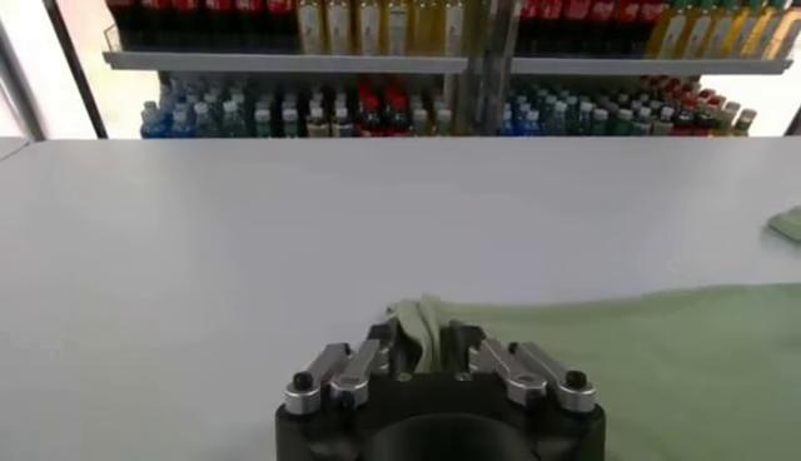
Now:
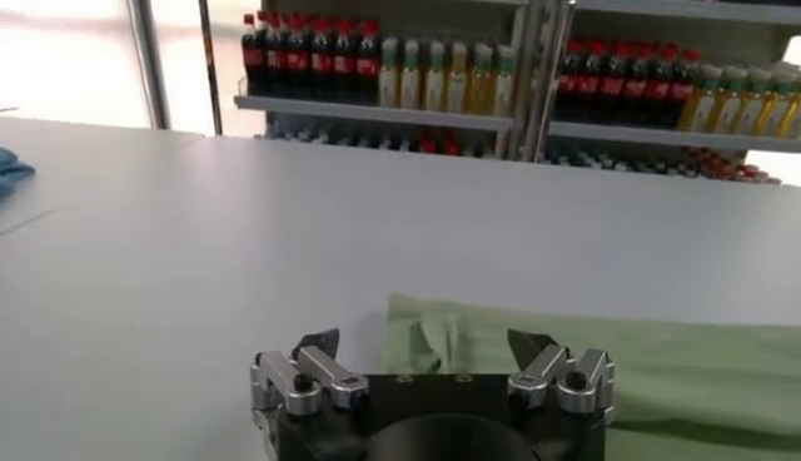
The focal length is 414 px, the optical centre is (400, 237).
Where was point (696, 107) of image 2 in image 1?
[666, 29]
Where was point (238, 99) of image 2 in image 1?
[110, 56]
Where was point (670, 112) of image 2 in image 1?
[637, 36]
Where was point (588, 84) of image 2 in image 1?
[552, 8]
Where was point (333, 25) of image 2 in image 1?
out of view
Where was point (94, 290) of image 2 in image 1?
out of view
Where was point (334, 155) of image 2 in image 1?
[256, 167]
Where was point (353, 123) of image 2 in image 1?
[273, 76]
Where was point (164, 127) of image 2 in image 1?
[22, 93]
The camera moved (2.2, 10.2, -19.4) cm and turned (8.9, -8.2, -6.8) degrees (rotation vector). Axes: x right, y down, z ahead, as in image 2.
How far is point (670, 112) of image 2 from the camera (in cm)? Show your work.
Same point in image 1: (637, 36)
Lens distortion: small
Corrected for the turn = (637, 36) rotated by (-8.9, 8.2, 6.8) degrees = (726, 128)
Parallax in x = 726 - 670 = 56 px
Pixels from centre = 726 - 400 = 326 px
Depth = (focal length × move right - pixels from centre × move ahead) / parallax = (414 × 2.2 - 326 × (-19.4)) / 56 = (910.8 - (-6324.4)) / 56 = 7235.2 / 56 = 129.2 cm
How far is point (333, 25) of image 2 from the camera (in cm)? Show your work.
Same point in image 1: out of view, so can't triangulate
Estimated depth ≈ 130.2 cm
